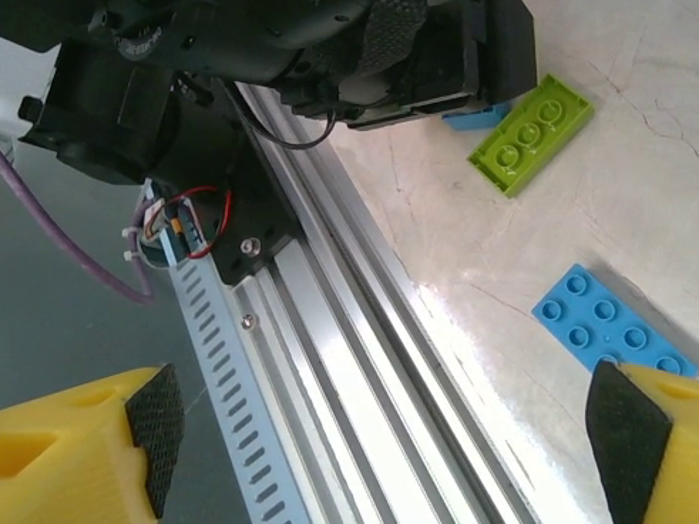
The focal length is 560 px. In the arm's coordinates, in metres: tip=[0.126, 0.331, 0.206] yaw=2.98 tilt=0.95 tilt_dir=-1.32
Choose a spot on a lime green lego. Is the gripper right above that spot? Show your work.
Lime green lego: pixel (550, 114)
Going straight down, the gripper lands at: (600, 402)
Error right in the image: about -0.002 m
Error up in the image: about 0.141 m
Image right, in the arm's axes = (cos(yaw), sin(yaw)) = (cos(2.98), sin(2.98)) = (-0.987, 0.161)
Image up, in the arm's axes = (-sin(yaw), cos(yaw)) = (-0.161, -0.987)
Move = error right * image right + error up * image up = -0.002 * (-0.987, 0.161) + 0.141 * (-0.161, -0.987) = (-0.021, -0.139) m
Goal = tip + move = (0.126, 0.331) + (-0.021, -0.139) = (0.105, 0.192) m
Distance to move = sqrt((-0.021)^2 + (-0.139)^2) = 0.141 m
Lined up (within 0.02 m)? 0.141 >= 0.02, so no
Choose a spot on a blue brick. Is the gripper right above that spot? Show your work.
Blue brick: pixel (582, 313)
Going straight down, the gripper lands at: (600, 402)
Error right in the image: about 0.001 m
Error up in the image: about 0.037 m
Image right, in the arm's axes = (cos(yaw), sin(yaw)) = (cos(2.98), sin(2.98)) = (-0.987, 0.161)
Image up, in the arm's axes = (-sin(yaw), cos(yaw)) = (-0.161, -0.987)
Move = error right * image right + error up * image up = 0.001 * (-0.987, 0.161) + 0.037 * (-0.161, -0.987) = (-0.007, -0.036) m
Goal = tip + move = (0.126, 0.331) + (-0.007, -0.036) = (0.119, 0.295) m
Distance to move = sqrt((-0.007)^2 + (-0.036)^2) = 0.037 m
Lined up (within 0.02 m)? 0.037 >= 0.02, so no
